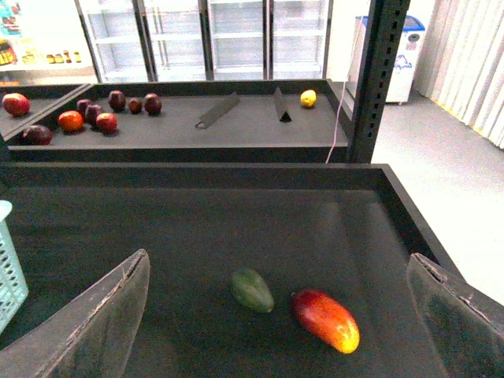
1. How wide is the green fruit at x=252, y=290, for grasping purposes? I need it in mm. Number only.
56
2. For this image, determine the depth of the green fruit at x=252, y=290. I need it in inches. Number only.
20.8
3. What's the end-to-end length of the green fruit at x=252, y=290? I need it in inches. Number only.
3.5
